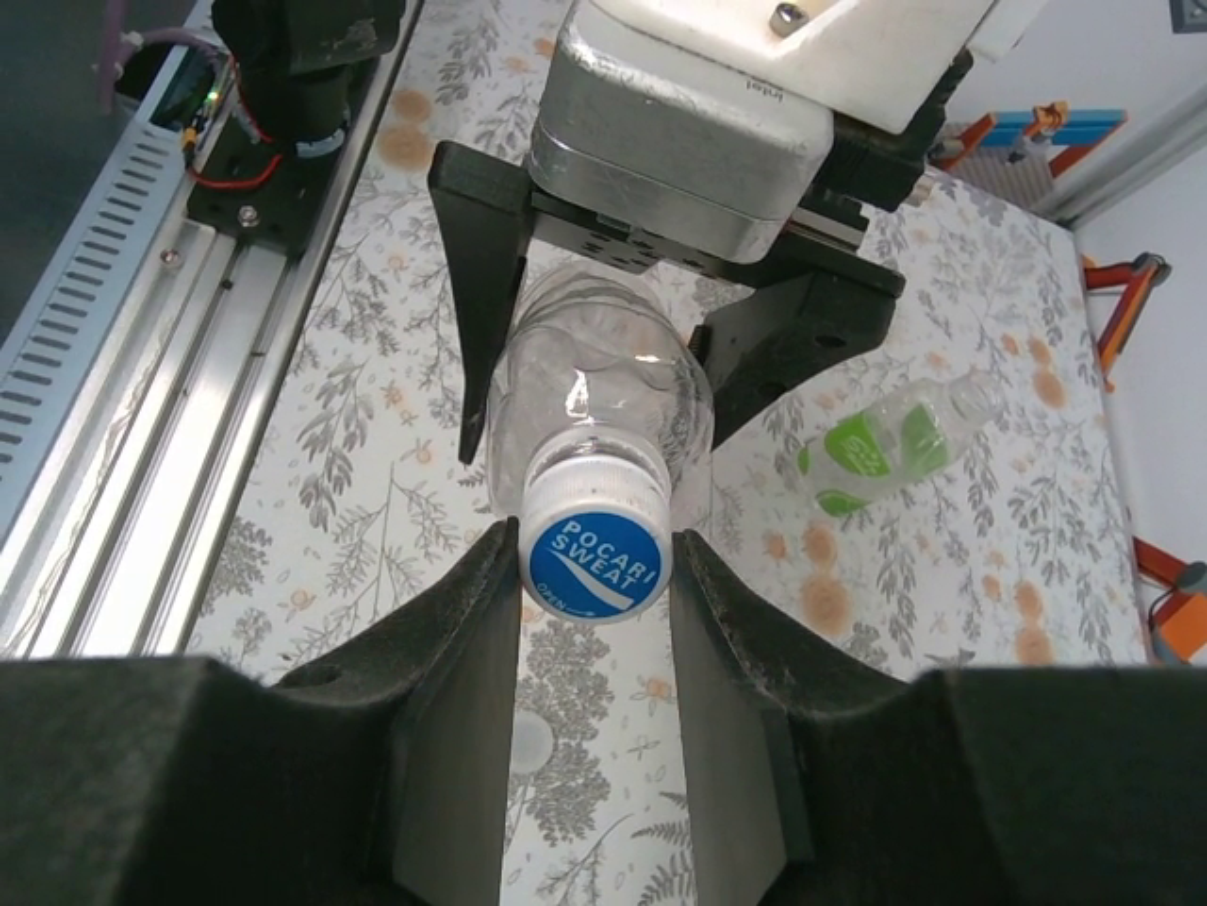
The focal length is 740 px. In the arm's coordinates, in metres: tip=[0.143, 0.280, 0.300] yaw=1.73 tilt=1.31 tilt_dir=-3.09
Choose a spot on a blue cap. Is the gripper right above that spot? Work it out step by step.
Blue cap: at (596, 559)
Going straight down, the gripper lands at: (598, 545)
Offset right in the picture ≈ -0.005 m
Offset up in the picture ≈ -0.006 m
Picture right, in the arm's axes = (cos(yaw), sin(yaw)) = (cos(1.73), sin(1.73)) = (-0.159, 0.987)
Picture up, in the arm's axes = (-sin(yaw), cos(yaw)) = (-0.987, -0.159)
Move = offset right * picture right + offset up * picture up = -0.005 * (-0.159, 0.987) + (-0.006) * (-0.987, -0.159) = (0.007, -0.004) m
Goal = tip + move = (0.143, 0.280) + (0.007, -0.004) = (0.150, 0.276) m
Distance to move = sqrt(0.007^2 + (-0.004)^2) = 0.008 m
Lined up (within 0.02 m)? 0.008 < 0.02, so yes
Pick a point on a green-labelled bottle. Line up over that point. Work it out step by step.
Green-labelled bottle: at (870, 450)
Going straight down, the gripper lands at: (598, 545)
Offset right in the picture ≈ 0.258 m
Offset up in the picture ≈ 0.147 m
Picture right, in the arm's axes = (cos(yaw), sin(yaw)) = (cos(1.73), sin(1.73)) = (-0.159, 0.987)
Picture up, in the arm's axes = (-sin(yaw), cos(yaw)) = (-0.987, -0.159)
Move = offset right * picture right + offset up * picture up = 0.258 * (-0.159, 0.987) + 0.147 * (-0.987, -0.159) = (-0.186, 0.231) m
Goal = tip + move = (0.143, 0.280) + (-0.186, 0.231) = (-0.043, 0.511) m
Distance to move = sqrt((-0.186)^2 + 0.231^2) = 0.297 m
Lined up before the move (within 0.02 m)? 0.297 >= 0.02, so no
